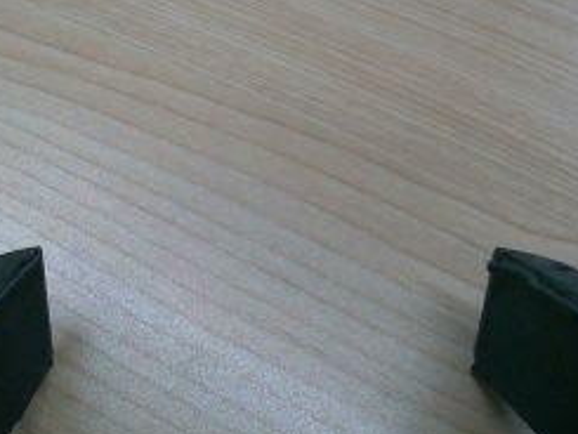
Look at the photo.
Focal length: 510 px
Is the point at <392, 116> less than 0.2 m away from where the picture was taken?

yes

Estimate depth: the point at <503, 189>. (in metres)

0.128 m

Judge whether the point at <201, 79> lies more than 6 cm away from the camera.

yes

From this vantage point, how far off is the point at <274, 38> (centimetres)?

14.6 cm

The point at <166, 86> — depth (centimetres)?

13.3 cm

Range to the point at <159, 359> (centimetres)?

9.9 cm

